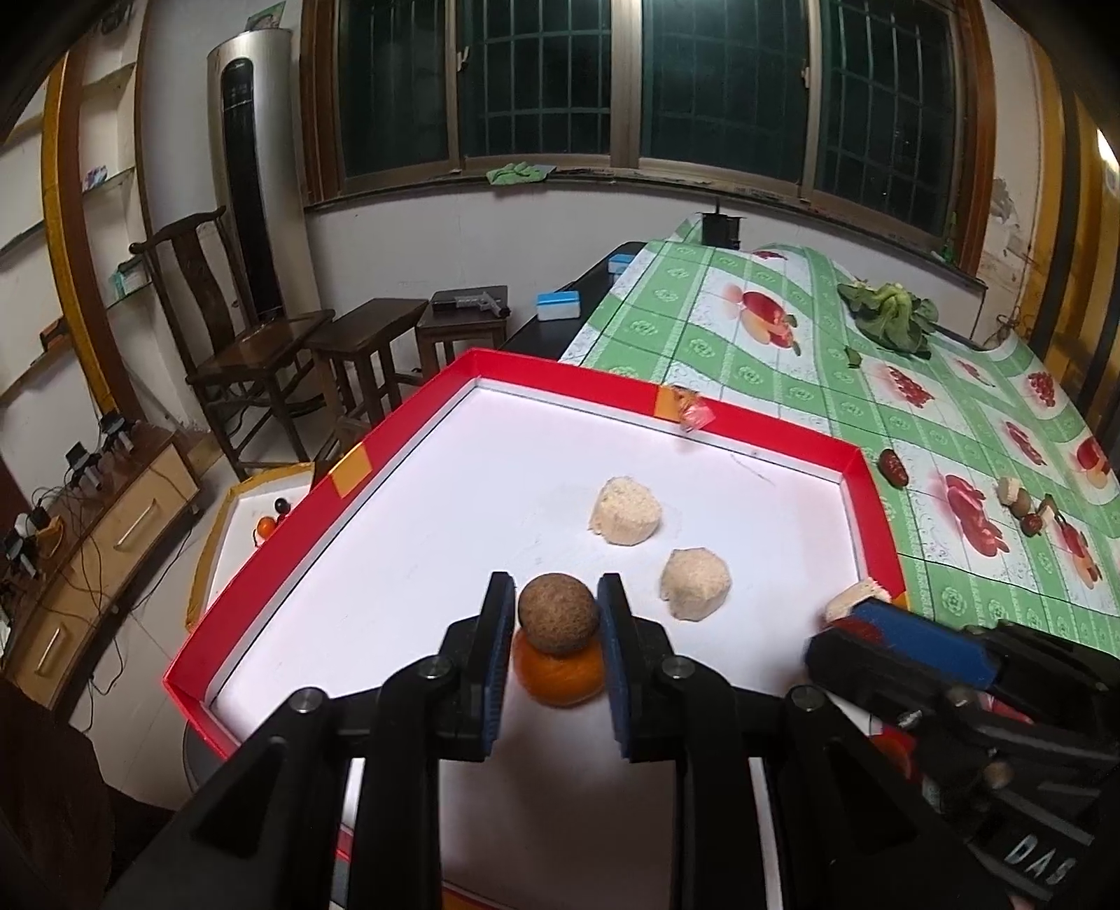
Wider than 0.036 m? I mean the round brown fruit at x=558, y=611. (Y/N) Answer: N
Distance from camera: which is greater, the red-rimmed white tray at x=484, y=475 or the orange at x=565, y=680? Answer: the red-rimmed white tray
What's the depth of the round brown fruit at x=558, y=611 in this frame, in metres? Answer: Its depth is about 0.107 m.
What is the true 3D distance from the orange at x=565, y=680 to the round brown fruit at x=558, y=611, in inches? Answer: I get 1.0 in.
